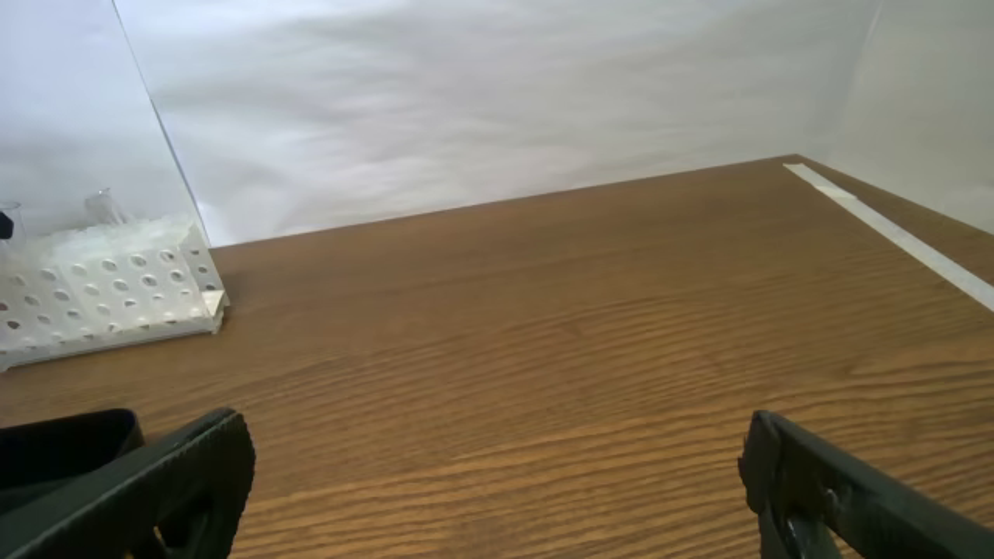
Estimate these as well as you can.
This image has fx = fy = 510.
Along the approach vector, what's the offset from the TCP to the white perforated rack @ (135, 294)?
29.3 centimetres.
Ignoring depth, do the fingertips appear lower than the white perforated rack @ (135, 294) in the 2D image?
Yes.
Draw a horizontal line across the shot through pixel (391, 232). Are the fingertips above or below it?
Below.
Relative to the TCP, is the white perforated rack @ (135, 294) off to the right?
No.
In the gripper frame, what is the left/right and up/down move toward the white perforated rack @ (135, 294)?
30.9 centimetres left, 13.6 centimetres down.
